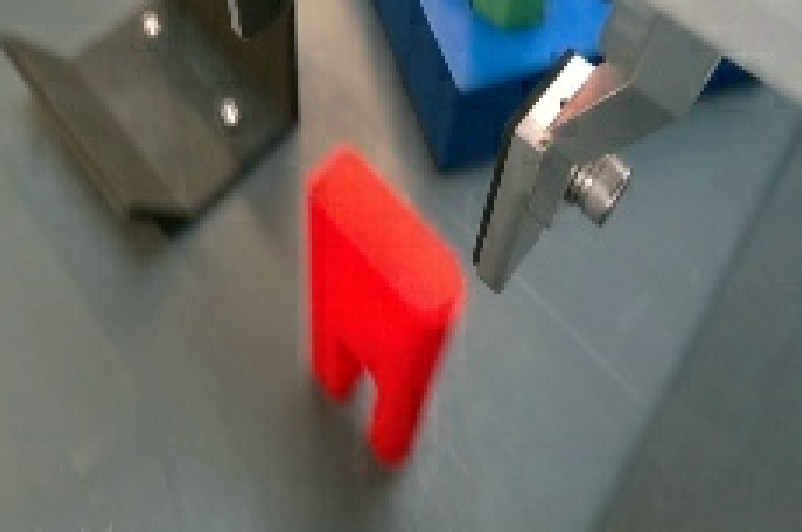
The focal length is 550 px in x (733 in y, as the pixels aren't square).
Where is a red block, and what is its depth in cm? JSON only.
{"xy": [386, 292], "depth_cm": 15.7}
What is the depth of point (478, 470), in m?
0.232
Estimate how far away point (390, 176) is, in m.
0.299
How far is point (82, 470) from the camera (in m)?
0.226
